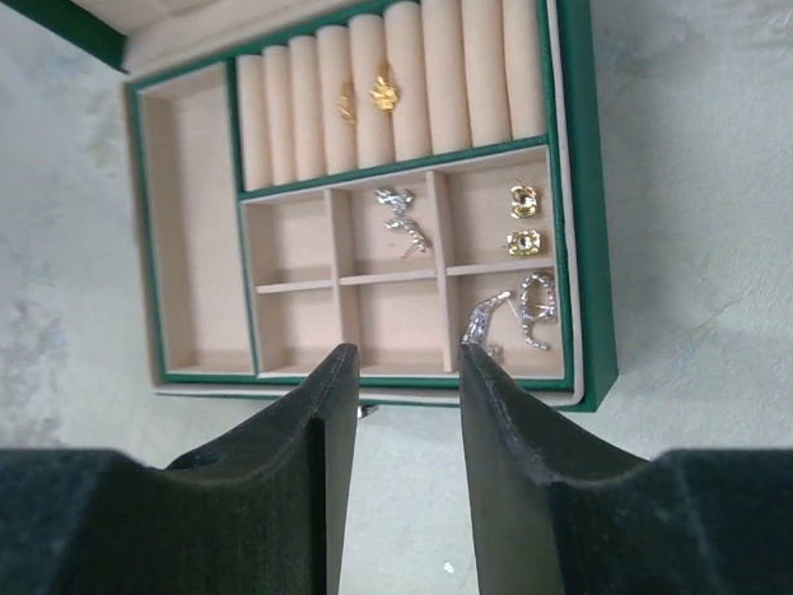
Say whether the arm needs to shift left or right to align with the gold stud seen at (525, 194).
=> right
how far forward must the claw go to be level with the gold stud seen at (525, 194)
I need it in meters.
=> 0.080 m
